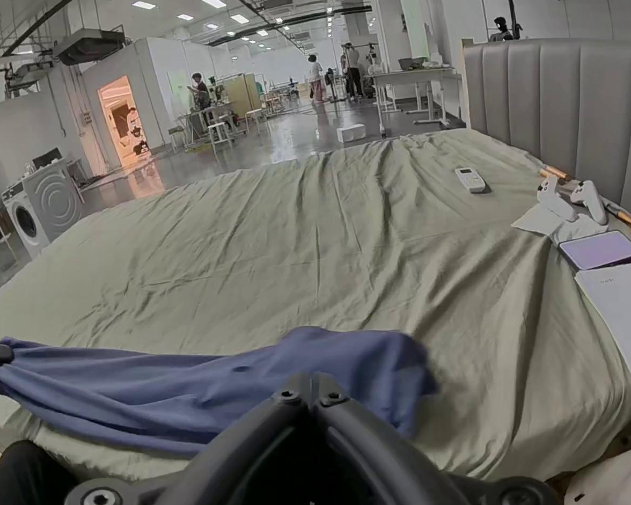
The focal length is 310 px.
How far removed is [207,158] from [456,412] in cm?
496.6

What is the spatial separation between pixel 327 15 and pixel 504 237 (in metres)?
8.032

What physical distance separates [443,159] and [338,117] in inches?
189.00

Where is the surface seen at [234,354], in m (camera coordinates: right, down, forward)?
(-0.104, 0.132, 0.370)

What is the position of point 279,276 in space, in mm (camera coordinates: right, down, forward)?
(-61, 40, 507)

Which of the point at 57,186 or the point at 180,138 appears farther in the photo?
the point at 180,138

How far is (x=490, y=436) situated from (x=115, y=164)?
8.646m

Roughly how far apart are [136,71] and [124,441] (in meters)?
8.156

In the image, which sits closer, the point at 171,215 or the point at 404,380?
the point at 404,380

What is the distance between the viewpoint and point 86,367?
36.0cm

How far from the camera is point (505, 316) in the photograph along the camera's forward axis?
327 millimetres

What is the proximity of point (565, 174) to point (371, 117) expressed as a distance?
456.8 cm

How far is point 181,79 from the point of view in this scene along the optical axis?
6.547 meters

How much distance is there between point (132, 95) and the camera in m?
5.950

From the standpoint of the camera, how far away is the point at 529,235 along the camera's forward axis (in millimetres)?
447

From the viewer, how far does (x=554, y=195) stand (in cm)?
48.7

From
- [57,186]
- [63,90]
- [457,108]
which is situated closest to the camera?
[57,186]

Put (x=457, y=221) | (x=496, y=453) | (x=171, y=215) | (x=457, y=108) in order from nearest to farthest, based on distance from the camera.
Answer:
(x=496, y=453) → (x=457, y=221) → (x=171, y=215) → (x=457, y=108)

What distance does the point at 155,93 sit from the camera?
594.9cm

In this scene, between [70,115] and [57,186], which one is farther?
[70,115]

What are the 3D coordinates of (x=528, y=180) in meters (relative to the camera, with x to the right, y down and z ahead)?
(0.525, -0.173, 0.616)

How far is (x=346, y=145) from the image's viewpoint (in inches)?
128.78

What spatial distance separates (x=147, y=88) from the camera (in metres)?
5.889
